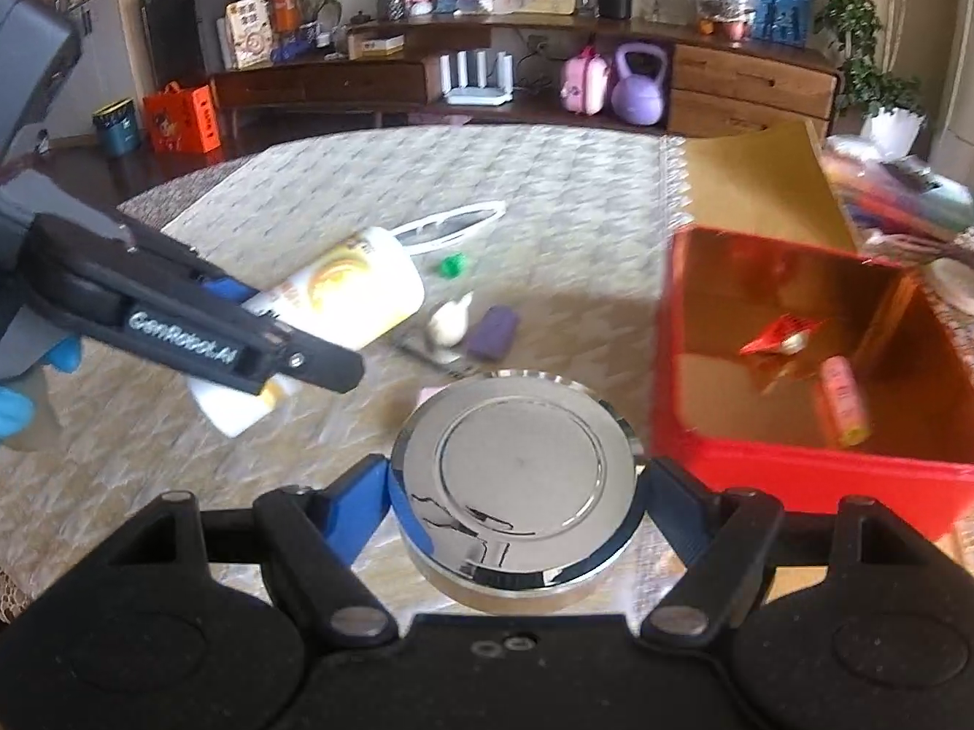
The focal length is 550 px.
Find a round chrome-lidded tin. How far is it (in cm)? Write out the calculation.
Position in the image: (522, 482)
Opposite edges: (393, 507), (637, 472)
Size in the image = sqrt((637 - 393)^2 + (507 - 472)^2) = 246 px
True size ≈ 6.0 cm
Distance from the camera = focal length * true size / size in the image = 550 * 6.0 / 246 = 13.4 cm
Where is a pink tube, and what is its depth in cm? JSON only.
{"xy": [843, 402], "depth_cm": 27.5}
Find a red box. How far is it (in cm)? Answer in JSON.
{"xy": [824, 460], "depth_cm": 19.6}
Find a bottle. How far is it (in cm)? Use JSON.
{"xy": [343, 292], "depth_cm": 21.0}
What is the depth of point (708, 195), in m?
0.518
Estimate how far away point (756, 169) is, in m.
0.558
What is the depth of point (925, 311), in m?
0.289
